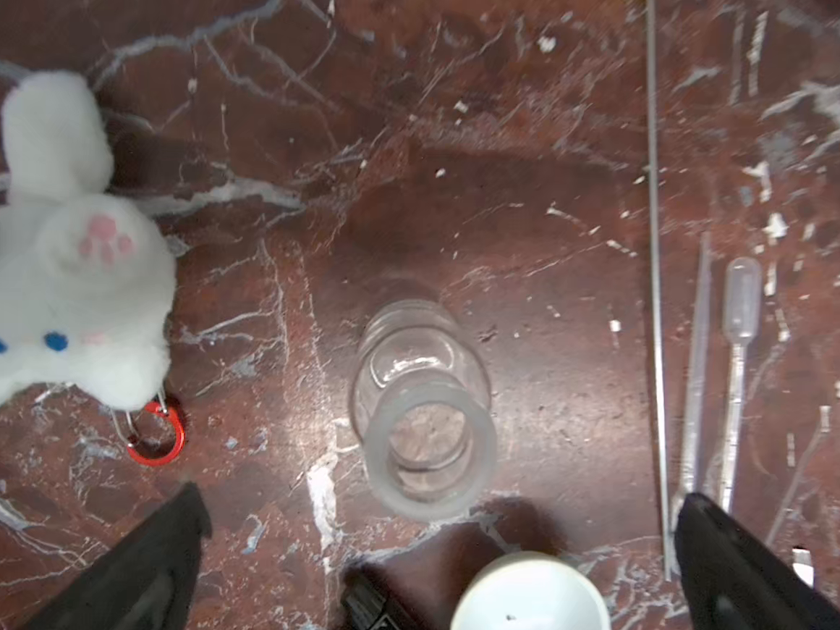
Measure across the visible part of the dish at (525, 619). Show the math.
Actual size ≈ 6.4 cm
Edges: (452, 616), (609, 616)
Size in pixels = 609 - 452 = 157 px
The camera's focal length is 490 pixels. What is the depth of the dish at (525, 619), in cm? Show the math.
Distance = focal length × actual size / size in pixels = 490 × 6.4 / 157 = 20.0 cm
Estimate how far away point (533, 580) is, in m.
0.20
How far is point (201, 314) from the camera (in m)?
0.19
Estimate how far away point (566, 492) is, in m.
0.22
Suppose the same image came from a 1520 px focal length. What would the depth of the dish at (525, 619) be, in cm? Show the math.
Distance = focal length × actual size / size in pixels = 1520 × 6.4 / 157 = 62.0 cm
